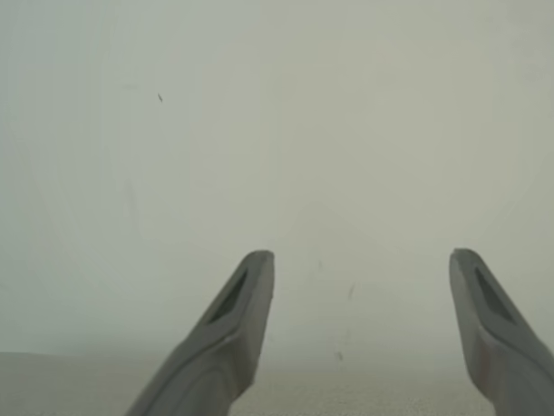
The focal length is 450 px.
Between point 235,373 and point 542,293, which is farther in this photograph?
point 542,293

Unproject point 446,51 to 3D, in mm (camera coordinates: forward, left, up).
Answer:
(361, -143, 135)

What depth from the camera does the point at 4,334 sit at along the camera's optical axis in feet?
2.613

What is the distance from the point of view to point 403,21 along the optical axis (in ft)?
1.214

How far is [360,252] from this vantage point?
464 mm

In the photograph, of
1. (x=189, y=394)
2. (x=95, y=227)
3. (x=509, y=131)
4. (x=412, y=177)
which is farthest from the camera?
(x=95, y=227)

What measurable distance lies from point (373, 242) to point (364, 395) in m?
0.159

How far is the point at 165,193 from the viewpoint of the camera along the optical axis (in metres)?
0.555

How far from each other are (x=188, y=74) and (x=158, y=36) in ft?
0.157

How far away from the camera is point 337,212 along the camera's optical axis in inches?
18.13

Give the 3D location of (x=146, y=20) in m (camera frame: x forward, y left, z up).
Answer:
(0.487, 0.129, 0.190)

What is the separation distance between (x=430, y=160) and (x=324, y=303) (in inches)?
8.24

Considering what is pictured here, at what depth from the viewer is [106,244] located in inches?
24.73

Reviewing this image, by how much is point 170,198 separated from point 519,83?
0.396 m

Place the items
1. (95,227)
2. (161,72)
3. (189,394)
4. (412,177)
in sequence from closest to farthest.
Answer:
1. (189,394)
2. (412,177)
3. (161,72)
4. (95,227)

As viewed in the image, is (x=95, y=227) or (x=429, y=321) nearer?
(x=429, y=321)

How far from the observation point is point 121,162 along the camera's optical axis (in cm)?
56.8

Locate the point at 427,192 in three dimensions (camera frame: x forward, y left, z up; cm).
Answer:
(40.8, -14.3, 1.5)

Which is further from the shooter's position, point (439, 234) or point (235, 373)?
point (439, 234)

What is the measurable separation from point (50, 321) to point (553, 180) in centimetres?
71.7

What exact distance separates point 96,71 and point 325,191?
0.945 feet

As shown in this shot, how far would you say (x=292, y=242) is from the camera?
1.637 feet

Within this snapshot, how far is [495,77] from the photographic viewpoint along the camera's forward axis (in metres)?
0.348
